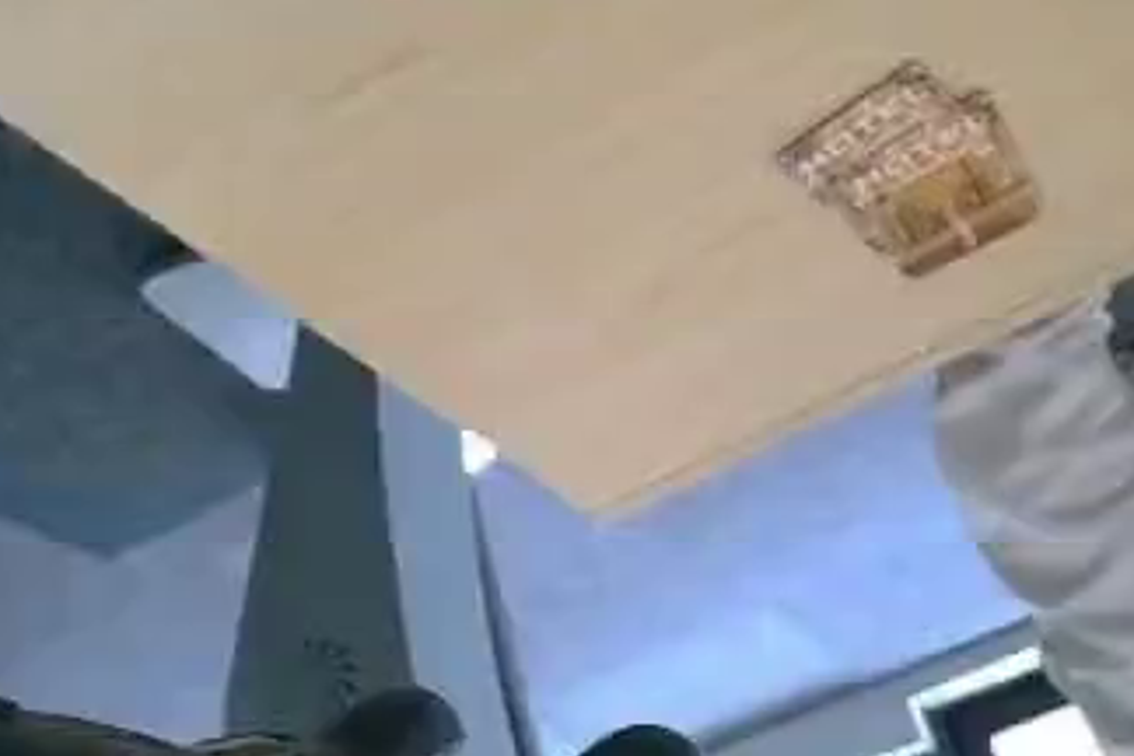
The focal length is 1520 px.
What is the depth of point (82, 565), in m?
2.051
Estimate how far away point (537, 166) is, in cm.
46.5
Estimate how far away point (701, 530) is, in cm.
247.5
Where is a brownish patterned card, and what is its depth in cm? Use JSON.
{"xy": [904, 159], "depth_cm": 51.1}
